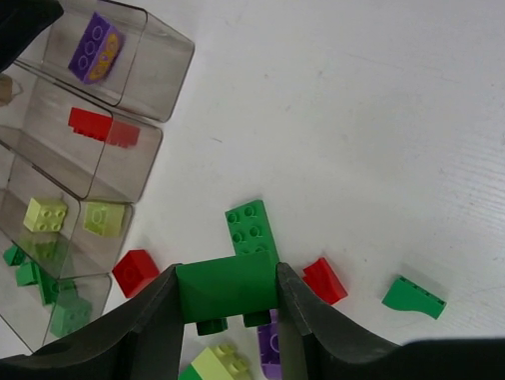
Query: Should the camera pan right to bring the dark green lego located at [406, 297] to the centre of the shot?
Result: yes
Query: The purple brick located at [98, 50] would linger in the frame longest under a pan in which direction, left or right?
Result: left
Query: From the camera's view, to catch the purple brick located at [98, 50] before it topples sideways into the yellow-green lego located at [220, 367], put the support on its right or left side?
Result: right
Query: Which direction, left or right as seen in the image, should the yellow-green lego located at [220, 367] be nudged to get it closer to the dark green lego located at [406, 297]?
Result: right
